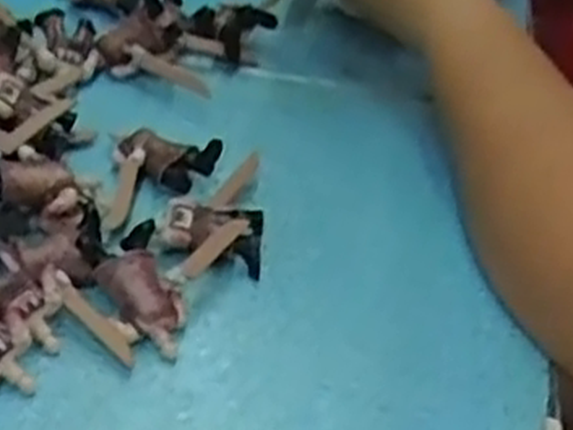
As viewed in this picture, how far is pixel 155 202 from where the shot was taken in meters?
0.491

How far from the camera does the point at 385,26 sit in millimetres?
586

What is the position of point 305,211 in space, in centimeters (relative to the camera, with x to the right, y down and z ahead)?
(0.9, -0.2, 49.9)

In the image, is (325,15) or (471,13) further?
(325,15)

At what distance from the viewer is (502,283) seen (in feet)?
1.583

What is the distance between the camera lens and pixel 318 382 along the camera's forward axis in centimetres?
42.3

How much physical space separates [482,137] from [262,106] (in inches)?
4.82

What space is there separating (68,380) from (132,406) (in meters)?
0.029

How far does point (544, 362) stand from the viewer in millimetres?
455

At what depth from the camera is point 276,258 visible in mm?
476

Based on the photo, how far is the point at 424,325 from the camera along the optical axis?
459 mm

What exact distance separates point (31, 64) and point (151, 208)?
0.397ft

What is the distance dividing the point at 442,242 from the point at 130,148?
161 mm

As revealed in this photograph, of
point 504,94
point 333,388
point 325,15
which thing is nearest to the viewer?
point 333,388

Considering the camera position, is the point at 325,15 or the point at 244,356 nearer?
the point at 244,356

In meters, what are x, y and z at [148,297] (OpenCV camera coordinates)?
(-0.058, 0.035, 0.417)

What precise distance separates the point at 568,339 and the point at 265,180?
0.526 feet

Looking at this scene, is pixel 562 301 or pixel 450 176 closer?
pixel 562 301

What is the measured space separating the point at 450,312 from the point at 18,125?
0.738 ft

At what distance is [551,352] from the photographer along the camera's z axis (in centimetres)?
45.9

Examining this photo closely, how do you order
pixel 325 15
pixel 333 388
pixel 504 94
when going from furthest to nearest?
pixel 325 15
pixel 504 94
pixel 333 388

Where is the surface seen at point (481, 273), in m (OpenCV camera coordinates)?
(0.091, 0.028, 0.487)

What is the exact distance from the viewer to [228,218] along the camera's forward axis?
0.466 meters
